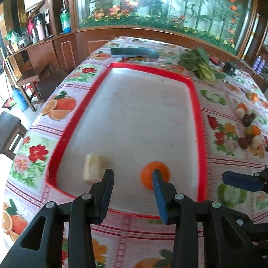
(1) whether the pale blocky chunk at (93, 168) is farther from the viewer than the glossy floral tablecloth at (38, 157)
True or false?
Solution: false
(2) depth of the point at (194, 112)
Answer in cm.
Solution: 22.8 centimeters
(3) Could you estimate how far the point at (231, 204) is from the camera? Answer in cm.
Solution: 14.4 centimeters
(4) What's the camera depth reading for the point at (95, 38)? Answer in cm.
Solution: 97.4 centimeters
(5) Which of these is closer to the viewer: the point at (177, 90) or the point at (86, 107)?
Solution: the point at (86, 107)
(6) distance the pale blocky chunk at (93, 168) and the glossy floral tablecloth at (38, 157)
Answer in cm.
Solution: 11.2 centimeters
(7) Distance of the point at (191, 192) from the lens? Answer in cm.
Solution: 15.6 centimeters
